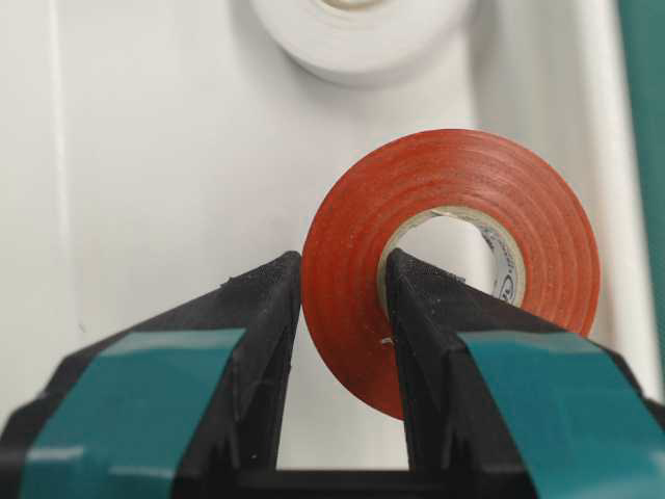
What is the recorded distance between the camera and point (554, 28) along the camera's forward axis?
0.200 m

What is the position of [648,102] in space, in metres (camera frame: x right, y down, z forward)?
(0.104, -0.045, 0.209)

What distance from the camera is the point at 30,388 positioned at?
0.821 ft

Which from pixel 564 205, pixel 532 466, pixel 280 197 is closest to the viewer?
pixel 532 466

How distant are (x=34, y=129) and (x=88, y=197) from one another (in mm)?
34

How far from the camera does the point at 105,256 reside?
0.250 m

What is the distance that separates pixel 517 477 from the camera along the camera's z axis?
68 mm

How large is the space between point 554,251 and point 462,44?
0.105m

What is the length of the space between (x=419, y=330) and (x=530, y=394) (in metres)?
0.030

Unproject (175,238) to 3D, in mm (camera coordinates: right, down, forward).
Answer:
(-54, -2, 244)

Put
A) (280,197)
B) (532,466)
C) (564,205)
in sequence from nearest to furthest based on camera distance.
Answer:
(532,466) → (564,205) → (280,197)

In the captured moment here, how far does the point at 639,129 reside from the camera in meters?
0.210

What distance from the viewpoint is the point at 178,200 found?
0.244 m

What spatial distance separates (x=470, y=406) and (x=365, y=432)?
152 millimetres

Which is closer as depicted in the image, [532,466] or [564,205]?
[532,466]

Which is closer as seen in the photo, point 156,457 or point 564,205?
point 156,457

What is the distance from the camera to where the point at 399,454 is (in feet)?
0.725

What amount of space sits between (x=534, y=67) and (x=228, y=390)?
0.553ft

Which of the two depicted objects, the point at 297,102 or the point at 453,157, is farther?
the point at 297,102

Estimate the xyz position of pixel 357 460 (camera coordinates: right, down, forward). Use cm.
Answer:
(1.2, 7.3, 22.4)

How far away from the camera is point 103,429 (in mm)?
76

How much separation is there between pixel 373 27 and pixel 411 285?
0.373ft

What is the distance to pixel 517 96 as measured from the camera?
0.216 meters
